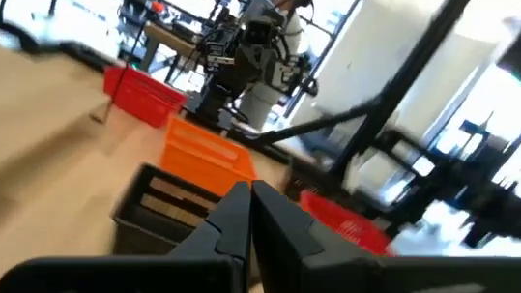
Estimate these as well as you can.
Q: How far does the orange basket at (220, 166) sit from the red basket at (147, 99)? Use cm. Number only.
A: 21.8
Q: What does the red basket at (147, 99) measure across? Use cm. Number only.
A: 13.8
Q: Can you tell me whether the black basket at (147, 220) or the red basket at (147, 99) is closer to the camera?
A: black basket
